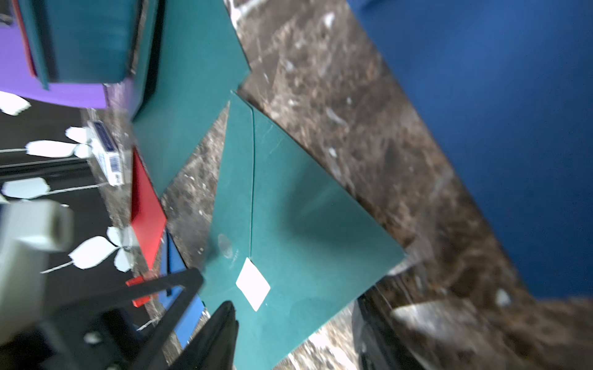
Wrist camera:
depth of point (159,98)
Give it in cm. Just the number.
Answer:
19.1
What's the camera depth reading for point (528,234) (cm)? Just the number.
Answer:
5.5
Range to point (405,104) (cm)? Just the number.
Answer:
6.7
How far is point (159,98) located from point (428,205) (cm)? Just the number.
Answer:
22.4
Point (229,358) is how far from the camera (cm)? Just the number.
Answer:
8.3
